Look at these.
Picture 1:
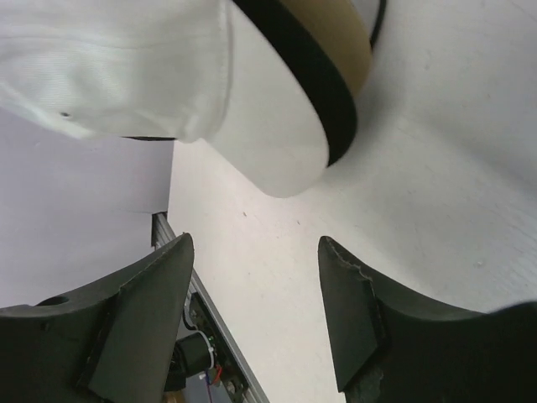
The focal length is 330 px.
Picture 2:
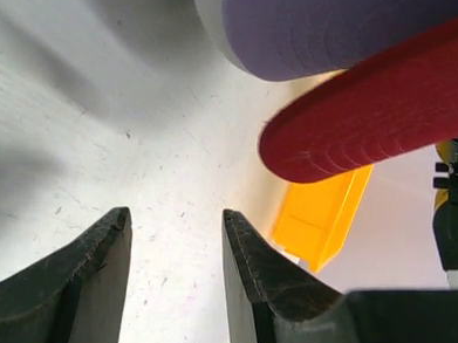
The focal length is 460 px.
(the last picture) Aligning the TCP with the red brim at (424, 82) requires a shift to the right.
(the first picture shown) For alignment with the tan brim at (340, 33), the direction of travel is right.
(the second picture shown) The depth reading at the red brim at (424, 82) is ten centimetres.
